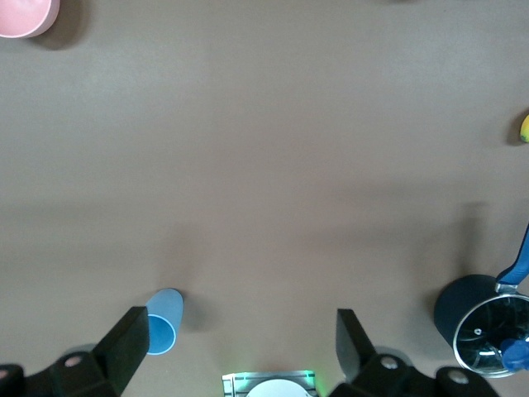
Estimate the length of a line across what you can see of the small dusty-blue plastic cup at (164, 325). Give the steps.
Actual size ≈ 11.7 cm
Opposite edges: (164, 289), (164, 352)
Size in pixels = 352 - 289 = 63 px
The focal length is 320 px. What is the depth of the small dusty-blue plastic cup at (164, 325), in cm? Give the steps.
Depth = focal length * actual size / size in pixels = 320 * 11.7 / 63 = 59.4 cm
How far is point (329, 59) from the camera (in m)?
0.519
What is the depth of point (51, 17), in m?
0.464
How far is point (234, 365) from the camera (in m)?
0.669
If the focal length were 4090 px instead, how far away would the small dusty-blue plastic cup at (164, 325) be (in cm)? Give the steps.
Depth = focal length * actual size / size in pixels = 4090 * 11.7 / 63 = 759.6 cm
